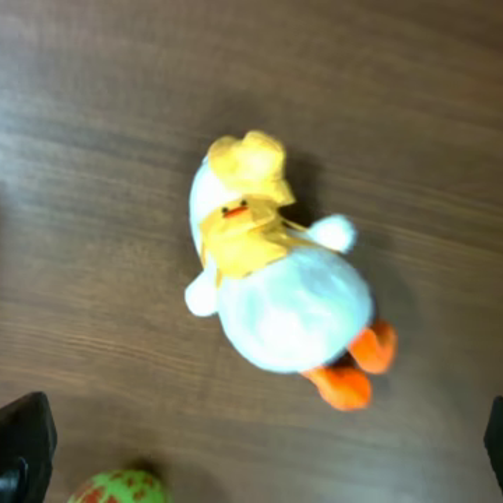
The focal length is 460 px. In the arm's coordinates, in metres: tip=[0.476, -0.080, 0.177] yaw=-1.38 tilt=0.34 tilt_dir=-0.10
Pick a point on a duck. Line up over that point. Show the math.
Duck: pixel (281, 287)
Spot straight below the gripper: (257, 298)
Error right in the image ≈ 0.011 m
Error up in the image ≈ 0.006 m
Image right, in the arm's axes = (cos(yaw), sin(yaw)) = (cos(-1.38), sin(-1.38)) = (0.190, -0.982)
Image up, in the arm's axes = (-sin(yaw), cos(yaw)) = (0.982, 0.190)
Move = error right × image right + error up × image up = 0.011 × (0.190, -0.982) + 0.006 × (0.982, 0.190) = (0.008, -0.010) m
Target = tip + move = (0.476, -0.080) + (0.008, -0.010) = (0.484, -0.090) m
Distance to move = √(0.008² + (-0.010)²) = 0.013 m
Already lined up (within 0.02 m)? 0.013 < 0.02, so yes
